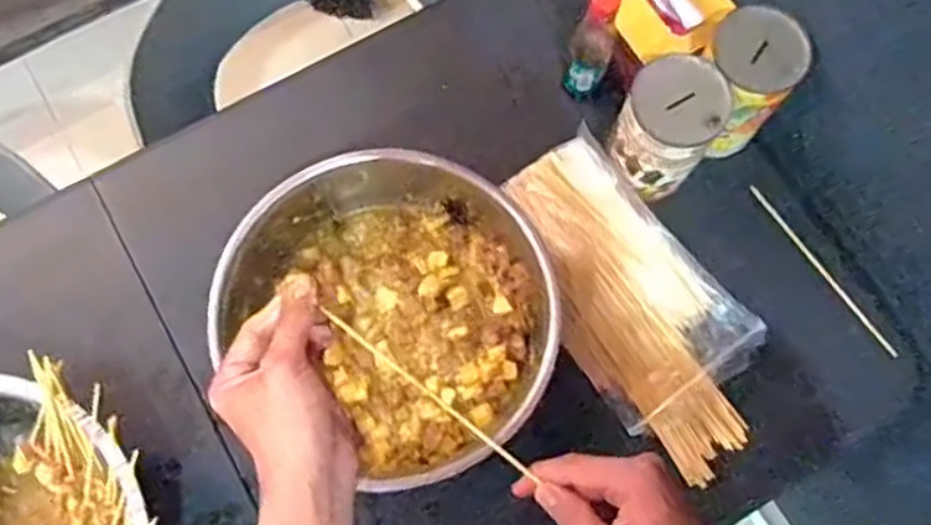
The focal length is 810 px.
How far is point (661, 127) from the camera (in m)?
0.689
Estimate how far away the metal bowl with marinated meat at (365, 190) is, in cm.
69.9
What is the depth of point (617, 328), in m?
0.743
